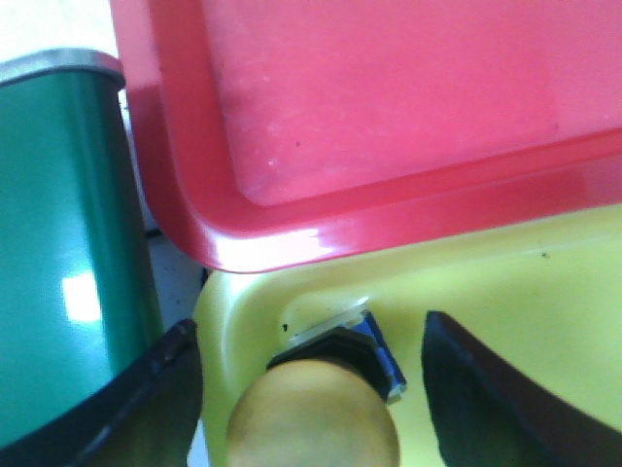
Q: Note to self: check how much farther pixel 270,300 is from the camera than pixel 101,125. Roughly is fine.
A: 42 millimeters
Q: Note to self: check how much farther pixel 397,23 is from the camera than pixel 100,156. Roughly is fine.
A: 55 millimeters
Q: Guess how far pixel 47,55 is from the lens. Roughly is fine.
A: 124 millimeters
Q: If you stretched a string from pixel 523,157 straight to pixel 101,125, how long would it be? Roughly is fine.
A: 130 millimeters
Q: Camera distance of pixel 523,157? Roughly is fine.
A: 159 millimeters
